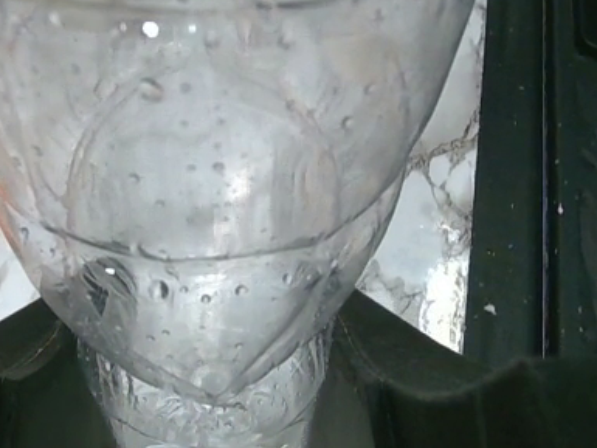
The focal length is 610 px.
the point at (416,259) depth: 28 centimetres
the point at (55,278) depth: 7 centimetres
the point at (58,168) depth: 6 centimetres
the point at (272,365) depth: 8 centimetres
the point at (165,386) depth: 8 centimetres
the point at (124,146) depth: 6 centimetres
